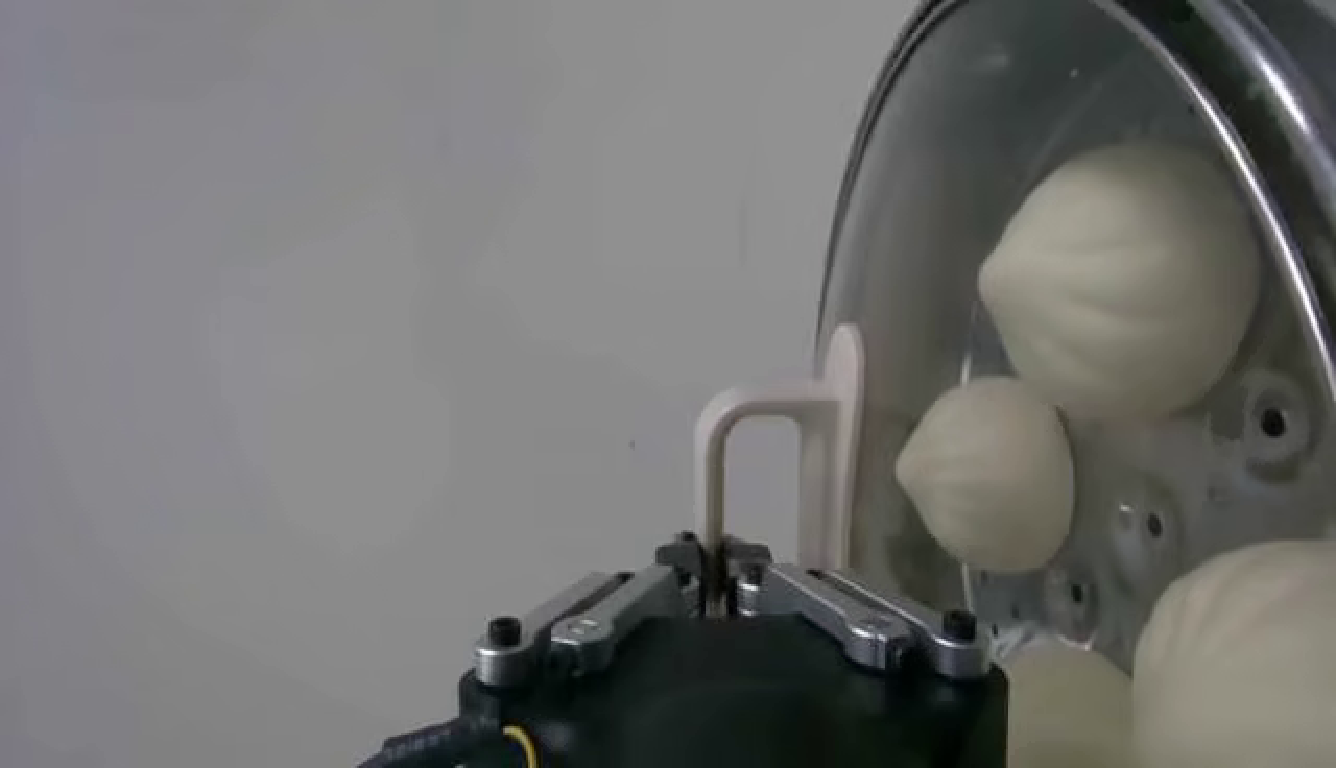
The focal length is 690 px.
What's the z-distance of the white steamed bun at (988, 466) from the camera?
About 24.6cm.

